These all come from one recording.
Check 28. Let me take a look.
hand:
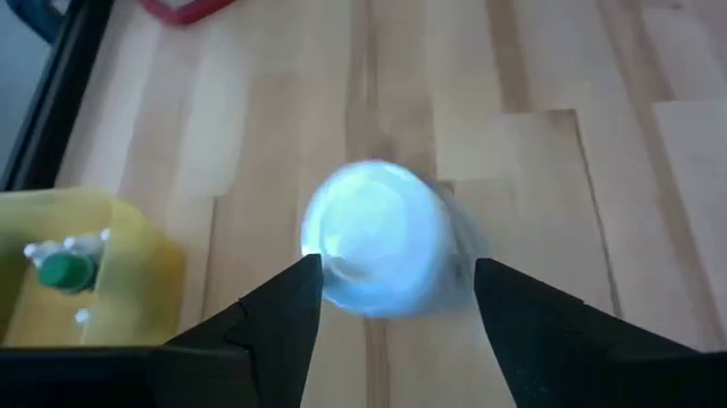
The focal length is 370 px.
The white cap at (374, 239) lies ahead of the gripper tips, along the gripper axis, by 2 cm.
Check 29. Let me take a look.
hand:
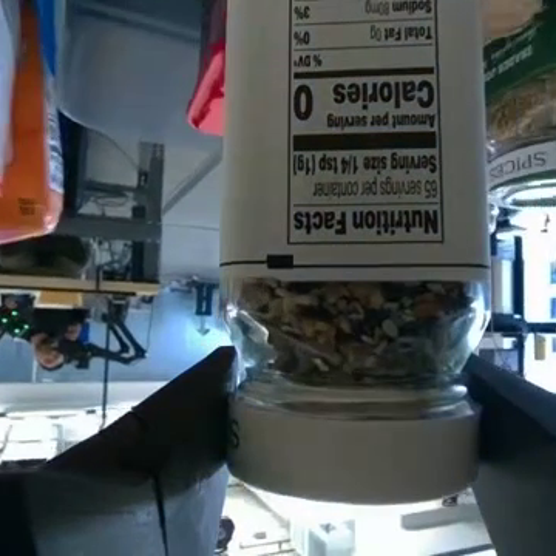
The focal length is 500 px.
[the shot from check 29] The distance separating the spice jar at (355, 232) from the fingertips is 4 cm.
